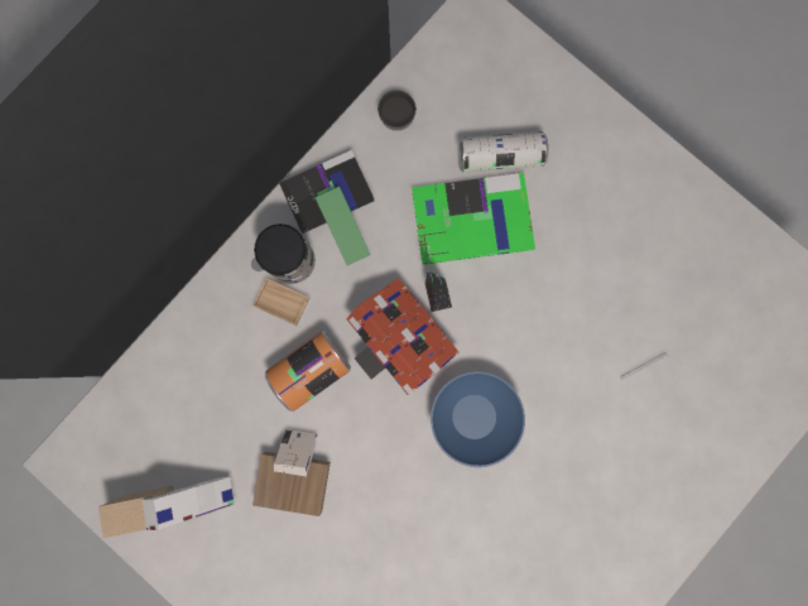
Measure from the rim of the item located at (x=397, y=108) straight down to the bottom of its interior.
1.7 cm.
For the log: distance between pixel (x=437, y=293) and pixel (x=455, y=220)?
16.2 cm.
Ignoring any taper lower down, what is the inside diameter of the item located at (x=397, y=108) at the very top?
5.5 cm.
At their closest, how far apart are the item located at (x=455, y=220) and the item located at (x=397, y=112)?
9.5 cm.
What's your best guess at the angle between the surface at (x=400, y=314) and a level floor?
36°.
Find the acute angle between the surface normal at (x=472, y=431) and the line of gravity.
1°.
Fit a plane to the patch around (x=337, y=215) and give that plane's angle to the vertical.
72°.
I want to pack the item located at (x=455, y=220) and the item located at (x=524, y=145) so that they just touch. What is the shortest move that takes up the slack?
0.8 cm.
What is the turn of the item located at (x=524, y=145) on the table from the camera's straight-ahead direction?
86°.
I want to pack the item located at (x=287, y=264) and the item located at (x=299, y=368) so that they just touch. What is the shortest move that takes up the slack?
8.6 cm.
